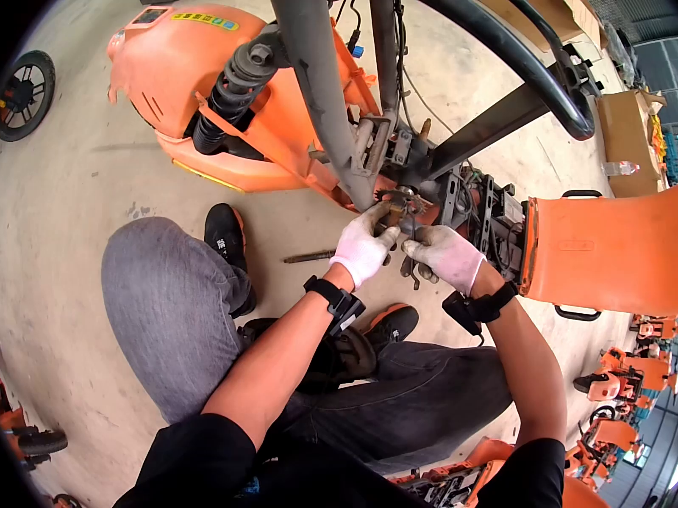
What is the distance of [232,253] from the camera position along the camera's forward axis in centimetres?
51.2

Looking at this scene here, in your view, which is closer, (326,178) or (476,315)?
(476,315)

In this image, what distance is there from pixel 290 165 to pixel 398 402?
1.203 feet

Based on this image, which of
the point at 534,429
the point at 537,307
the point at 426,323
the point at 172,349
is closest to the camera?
the point at 172,349

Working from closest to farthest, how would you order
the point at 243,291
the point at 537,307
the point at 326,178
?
the point at 326,178, the point at 243,291, the point at 537,307

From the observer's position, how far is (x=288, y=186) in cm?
35.2

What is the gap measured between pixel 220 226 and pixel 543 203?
0.785 meters

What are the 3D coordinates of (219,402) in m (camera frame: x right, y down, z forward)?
(-0.124, 0.148, 0.214)

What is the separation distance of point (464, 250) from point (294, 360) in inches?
9.49

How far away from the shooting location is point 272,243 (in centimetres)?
61.1

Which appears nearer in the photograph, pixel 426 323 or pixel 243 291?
pixel 243 291

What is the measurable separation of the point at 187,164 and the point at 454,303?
1.454ft

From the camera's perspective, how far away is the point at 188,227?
53.8 centimetres

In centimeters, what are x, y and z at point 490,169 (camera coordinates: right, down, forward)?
(48.4, -27.8, 71.4)

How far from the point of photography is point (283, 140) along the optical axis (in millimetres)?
308

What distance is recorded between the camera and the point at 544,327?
0.850 metres

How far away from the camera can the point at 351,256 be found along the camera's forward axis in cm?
34.0

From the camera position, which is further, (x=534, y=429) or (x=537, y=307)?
(x=537, y=307)

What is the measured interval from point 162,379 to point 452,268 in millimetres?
332

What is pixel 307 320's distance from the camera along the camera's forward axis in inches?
11.90

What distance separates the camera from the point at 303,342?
0.971 ft

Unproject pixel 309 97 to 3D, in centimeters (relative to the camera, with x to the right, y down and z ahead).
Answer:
(-2.4, -11.5, 16.8)

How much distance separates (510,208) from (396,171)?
0.304 metres
